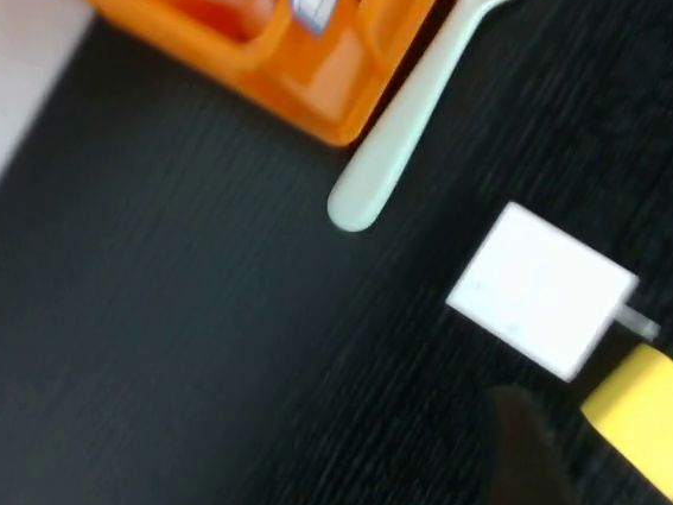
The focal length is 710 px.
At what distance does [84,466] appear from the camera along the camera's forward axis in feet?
1.090

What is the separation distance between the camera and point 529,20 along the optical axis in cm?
30.7

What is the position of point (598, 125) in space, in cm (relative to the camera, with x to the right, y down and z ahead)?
(10.9, -5.3, 29.9)

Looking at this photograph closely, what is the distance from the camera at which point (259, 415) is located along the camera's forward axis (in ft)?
1.039

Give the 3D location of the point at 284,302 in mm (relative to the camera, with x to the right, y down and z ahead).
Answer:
(-23, 22, 318)

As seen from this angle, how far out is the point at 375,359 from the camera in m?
0.309

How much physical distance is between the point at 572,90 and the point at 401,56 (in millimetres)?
74

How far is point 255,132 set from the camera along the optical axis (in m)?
0.329

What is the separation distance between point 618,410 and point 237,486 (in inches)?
6.41

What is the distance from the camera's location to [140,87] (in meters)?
0.340

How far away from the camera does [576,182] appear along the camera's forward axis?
30.0 cm

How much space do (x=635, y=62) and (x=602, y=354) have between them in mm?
121

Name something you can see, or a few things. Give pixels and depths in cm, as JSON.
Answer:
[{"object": "white charger", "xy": [540, 288], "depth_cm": 28.9}]

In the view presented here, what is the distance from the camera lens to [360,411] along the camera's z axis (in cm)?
30.8

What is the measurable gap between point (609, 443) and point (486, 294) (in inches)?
3.01
